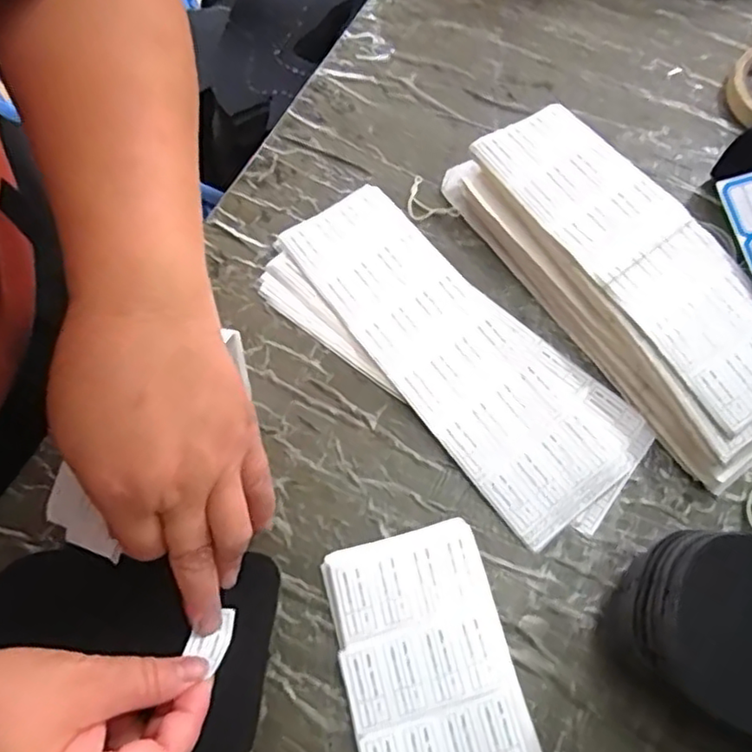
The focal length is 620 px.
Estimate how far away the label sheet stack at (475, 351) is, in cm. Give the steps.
Edge pixels: (297, 223), (606, 512)
True size ≈ 27.3 cm
Apparent size = √((606 − 297)² + (512 − 223)²) = 423 px
Distance = focal length × true size / apparent size = 620 × 27.3 / 423 = 40.0 cm
